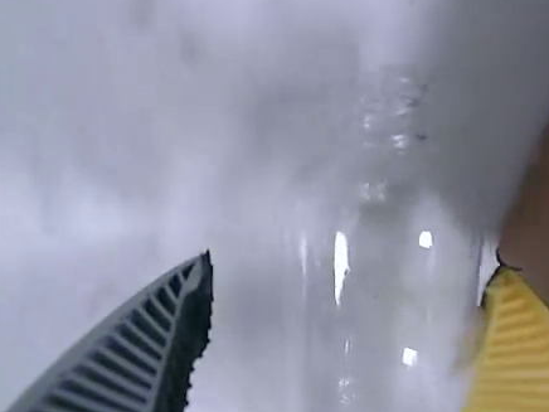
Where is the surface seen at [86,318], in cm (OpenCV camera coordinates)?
(-4.8, 2.9, 14.6)

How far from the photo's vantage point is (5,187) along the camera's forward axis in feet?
0.439

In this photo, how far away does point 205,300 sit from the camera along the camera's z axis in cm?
11.9

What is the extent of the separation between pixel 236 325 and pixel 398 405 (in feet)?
0.166

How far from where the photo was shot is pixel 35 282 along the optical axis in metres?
0.142

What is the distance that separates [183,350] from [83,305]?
51 millimetres

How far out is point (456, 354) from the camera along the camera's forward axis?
153 millimetres

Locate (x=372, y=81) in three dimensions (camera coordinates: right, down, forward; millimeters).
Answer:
(22, -28, 129)

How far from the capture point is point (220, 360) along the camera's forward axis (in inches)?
5.97

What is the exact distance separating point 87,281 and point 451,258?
0.300ft

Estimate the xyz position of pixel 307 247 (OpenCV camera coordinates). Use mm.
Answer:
(8, 10, 142)

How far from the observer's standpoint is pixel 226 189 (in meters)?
0.136

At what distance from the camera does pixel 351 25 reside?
124 millimetres

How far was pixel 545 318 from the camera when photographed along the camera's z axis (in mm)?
108

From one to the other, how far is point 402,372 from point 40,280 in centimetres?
9.7

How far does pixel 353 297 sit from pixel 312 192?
0.100 feet

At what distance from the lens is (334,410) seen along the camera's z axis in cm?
15.8

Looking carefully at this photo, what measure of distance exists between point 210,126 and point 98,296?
5.3cm
